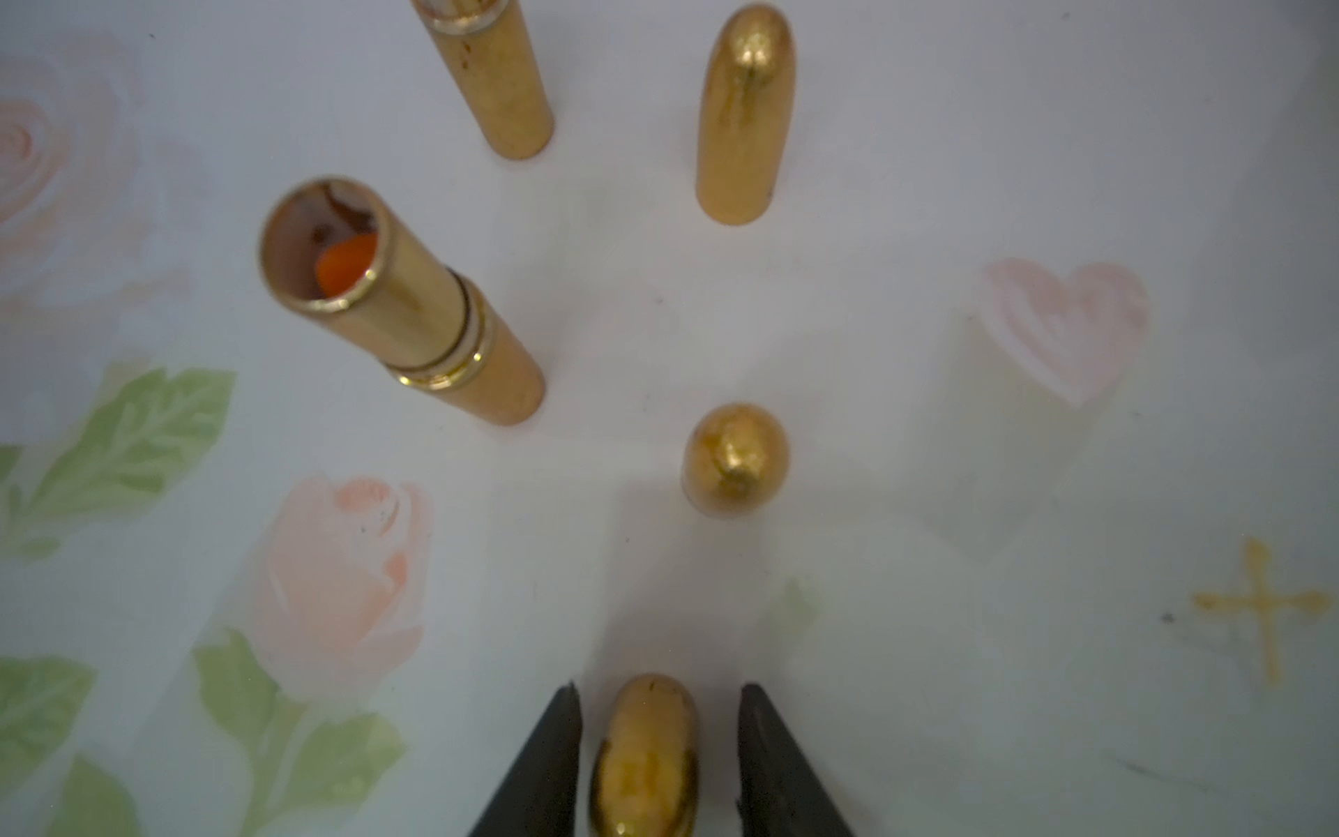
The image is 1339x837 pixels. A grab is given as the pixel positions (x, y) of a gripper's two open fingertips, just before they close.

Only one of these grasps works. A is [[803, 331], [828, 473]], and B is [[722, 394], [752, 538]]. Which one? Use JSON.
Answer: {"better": "B", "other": "slips"}

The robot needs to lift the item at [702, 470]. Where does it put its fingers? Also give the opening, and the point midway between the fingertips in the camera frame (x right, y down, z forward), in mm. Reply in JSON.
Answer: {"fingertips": [[662, 398], [796, 538]], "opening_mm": 39, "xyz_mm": [15, 6, 97]}

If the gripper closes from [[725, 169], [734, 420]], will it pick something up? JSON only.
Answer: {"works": false, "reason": "misses"}

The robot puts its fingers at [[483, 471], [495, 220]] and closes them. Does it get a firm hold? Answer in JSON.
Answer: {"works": true}

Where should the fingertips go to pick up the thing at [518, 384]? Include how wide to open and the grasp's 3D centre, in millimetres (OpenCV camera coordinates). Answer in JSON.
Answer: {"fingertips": [[382, 445], [522, 248]], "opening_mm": 41, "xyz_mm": [-36, -15, 84]}

